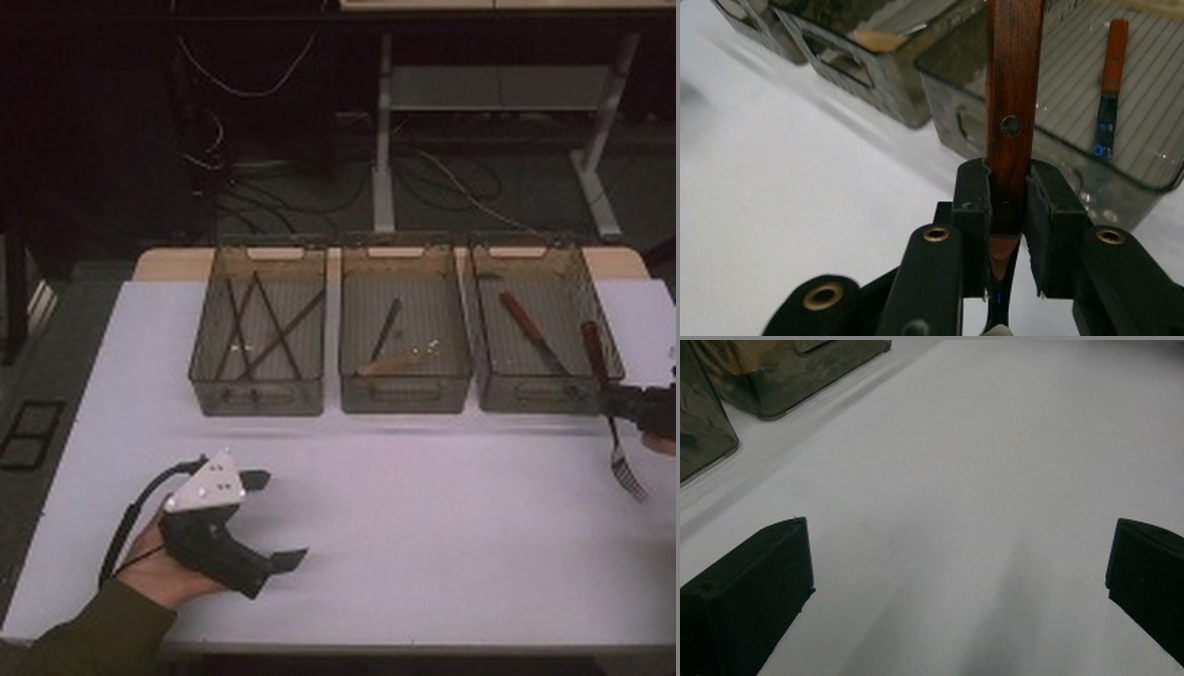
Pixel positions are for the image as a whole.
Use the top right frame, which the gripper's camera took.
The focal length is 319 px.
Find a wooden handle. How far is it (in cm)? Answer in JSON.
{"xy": [1015, 73], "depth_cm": 7.7}
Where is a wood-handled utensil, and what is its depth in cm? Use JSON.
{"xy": [1110, 79], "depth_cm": 25.9}
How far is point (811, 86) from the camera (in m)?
0.316
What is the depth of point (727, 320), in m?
0.197
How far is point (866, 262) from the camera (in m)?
0.207
